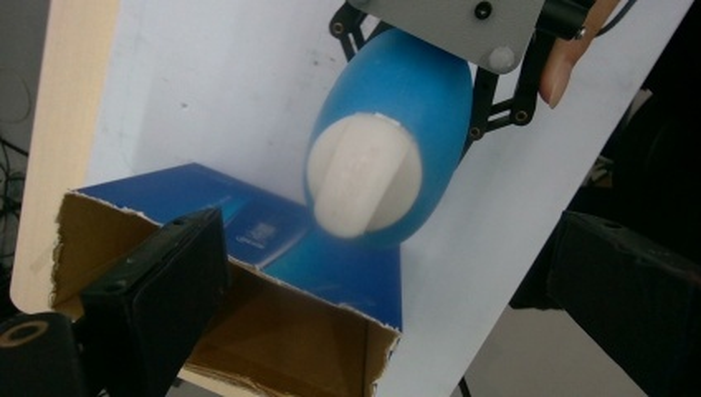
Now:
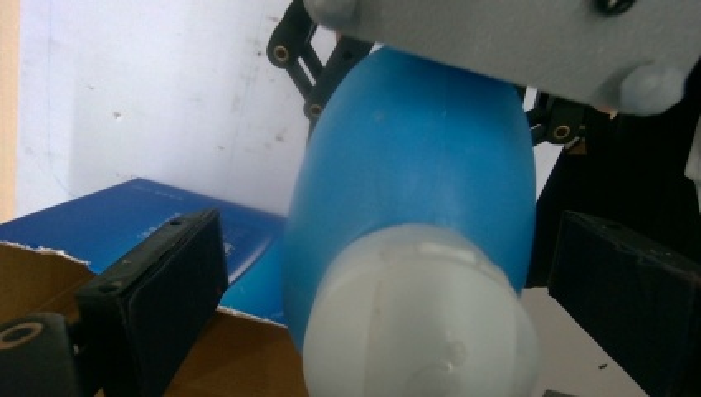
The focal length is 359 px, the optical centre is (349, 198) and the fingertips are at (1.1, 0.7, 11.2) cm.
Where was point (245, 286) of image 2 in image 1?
[288, 263]
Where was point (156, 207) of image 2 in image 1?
[208, 189]
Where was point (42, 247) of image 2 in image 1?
[126, 207]
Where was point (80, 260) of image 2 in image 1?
[155, 222]
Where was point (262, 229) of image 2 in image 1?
[301, 219]
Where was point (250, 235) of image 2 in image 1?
[291, 223]
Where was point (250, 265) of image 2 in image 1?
[292, 246]
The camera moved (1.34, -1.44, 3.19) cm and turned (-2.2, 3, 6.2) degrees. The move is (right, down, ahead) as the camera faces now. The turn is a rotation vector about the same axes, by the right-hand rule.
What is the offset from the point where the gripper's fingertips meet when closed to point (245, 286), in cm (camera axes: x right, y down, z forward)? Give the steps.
In image 1: (288, 263)
Lens distortion: small
Corrected for the turn = (288, 263) rotated by (2.2, -3, -6.2) degrees = (276, 257)
Shift in x = 276 - 245 = 31 px
Pixels from centre = 276 - 349 = -73 px
Depth = (focal length * move right - pixels from centre * move ahead) / shift = (359 * 1.34 - (-73) * 3.19) / 31 = (481.06 - (-232.87)) / 31 = 713.93 / 31 = 23.0 cm
Right of the camera = (x - centre x) * depth / focal length = (245 - 349) * 23.0 / 359 = -6.7 cm
Down from the camera = (y - centre y) * depth / focal length = (286 - 198) * 23.0 / 359 = 5.6 cm
Offset = (right, down, depth) - fingertips = (-6.7, 5.6, 23.0) - (1.1, 0.7, 11.2) = (-7.8, 4.9, 11.8) cm
Is that point where the fingertips would close? no
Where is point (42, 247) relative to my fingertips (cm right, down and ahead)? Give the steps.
In image 1: (126, 207)
Lens distortion: small
Corrected for the turn = (126, 207) rotated by (2.2, -3, -6.2) degrees = (101, 219)
Shift in x = 101 - 42 = 59 px
Pixels from centre = 101 - 349 = -248 px
Depth = (focal length * move right - pixels from centre * move ahead) / shift = (359 * 1.34 - (-248) * 3.19) / 59 = (481.06 - (-791.12)) / 59 = 1272.18 / 59 = 21.6 cm
Right of the camera: about -18.7 cm
Down from the camera: about 3.0 cm
Offset = (right, down, depth) - fingertips = (-18.7, 3.0, 21.6) - (1.1, 0.7, 11.2) = (-19.8, 2.3, 10.4) cm
Is that point where the fingertips would close? no
